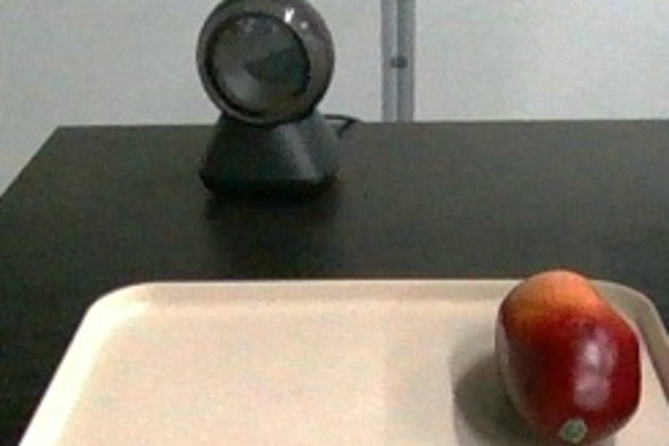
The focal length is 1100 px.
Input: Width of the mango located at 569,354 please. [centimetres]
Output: 6.5
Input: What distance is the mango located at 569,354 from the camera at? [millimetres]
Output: 463
